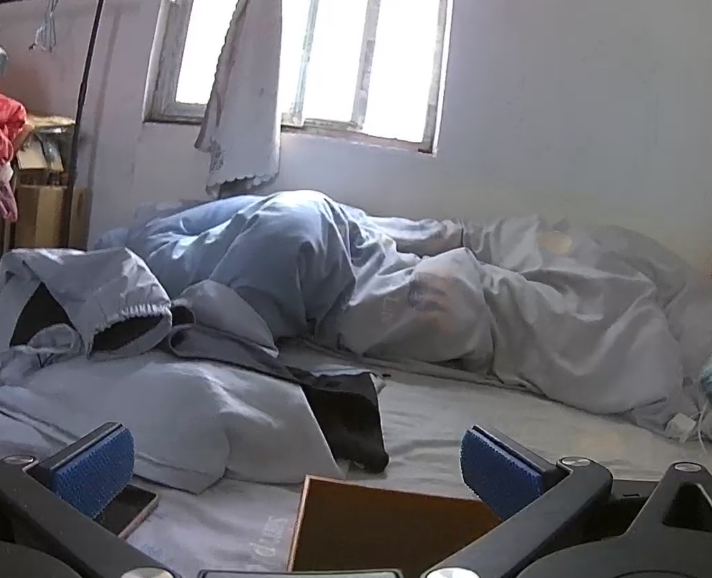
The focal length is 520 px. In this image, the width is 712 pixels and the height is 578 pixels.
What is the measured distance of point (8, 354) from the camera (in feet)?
1.780

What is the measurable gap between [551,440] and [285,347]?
523 millimetres

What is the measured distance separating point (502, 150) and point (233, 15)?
0.874 m

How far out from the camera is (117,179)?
4.855ft

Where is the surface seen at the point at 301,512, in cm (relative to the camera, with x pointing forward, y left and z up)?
(32.4, 3.5, -15.0)

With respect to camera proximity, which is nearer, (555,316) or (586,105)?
(555,316)

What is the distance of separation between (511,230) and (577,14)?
77.6cm

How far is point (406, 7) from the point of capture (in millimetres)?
1463

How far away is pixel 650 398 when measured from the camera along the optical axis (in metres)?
0.883

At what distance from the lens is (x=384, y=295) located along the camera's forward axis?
100.5 centimetres

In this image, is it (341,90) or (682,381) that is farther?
(341,90)

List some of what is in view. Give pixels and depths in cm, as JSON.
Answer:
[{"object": "brown box", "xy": [379, 521], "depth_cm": 37.4}, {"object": "phone", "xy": [133, 510], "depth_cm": 42.9}, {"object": "rumpled grey-blue duvet", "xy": [427, 279], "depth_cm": 104.5}]

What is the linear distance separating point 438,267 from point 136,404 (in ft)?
2.371

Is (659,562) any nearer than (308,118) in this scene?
Yes

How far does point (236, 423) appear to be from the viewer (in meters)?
0.538

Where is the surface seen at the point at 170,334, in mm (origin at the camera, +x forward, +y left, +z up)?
(601, 225, -55)

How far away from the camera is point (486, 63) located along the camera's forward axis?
1410 millimetres

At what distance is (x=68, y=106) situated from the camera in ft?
4.655
